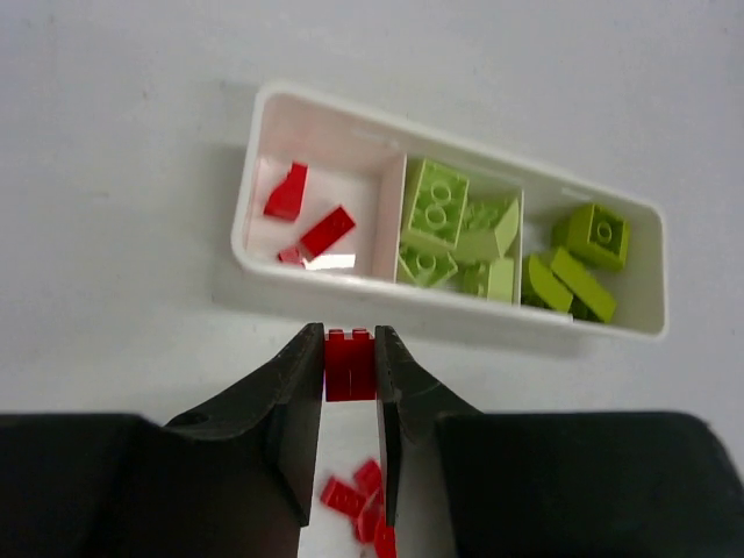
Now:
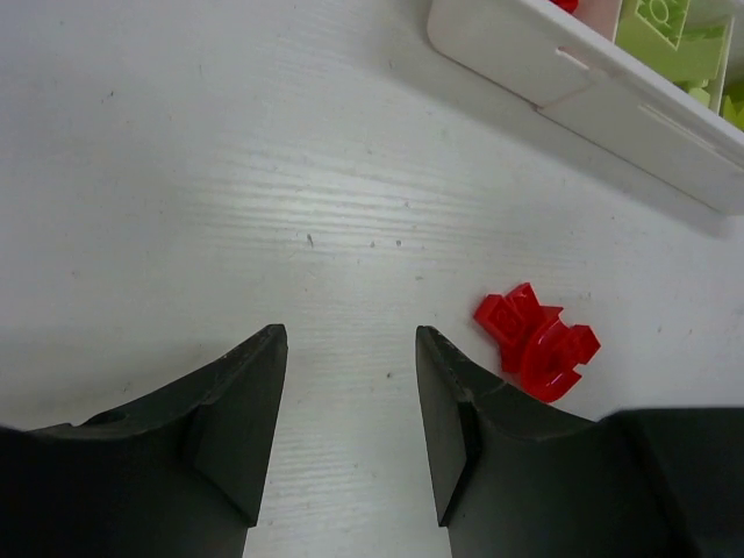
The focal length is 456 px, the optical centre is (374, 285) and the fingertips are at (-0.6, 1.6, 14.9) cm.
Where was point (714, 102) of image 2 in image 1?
[516, 274]
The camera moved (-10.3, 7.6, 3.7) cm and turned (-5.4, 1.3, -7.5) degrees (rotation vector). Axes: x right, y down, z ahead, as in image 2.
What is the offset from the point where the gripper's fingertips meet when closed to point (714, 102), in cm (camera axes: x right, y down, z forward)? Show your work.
Match in image 1: (516, 274)
Lens distortion: small
Corrected for the turn = (516, 274) rotated by (5.4, -1.3, 7.5) degrees = (508, 249)
Parallax in x = 508 − 714 = -206 px
Pixels from centre = 508 − 374 = 134 px
Depth = (focal length × move right − pixels from centre × move ahead) ÷ parallax = (456 × (-10.3) − 134 × 3.7) ÷ (-206) = (-4696.8 − 495.8) ÷ (-206) = -5192.6 ÷ (-206) = 25.2 cm
Right of the camera ≈ 19.0 cm
Down from the camera ≈ -10.2 cm
Offset = (right, down, depth) − fingertips = (19.0, -10.2, 25.2) − (-0.6, 1.6, 14.9) = (19.6, -11.8, 10.3) cm
Would closing now pinch that exact spot? no
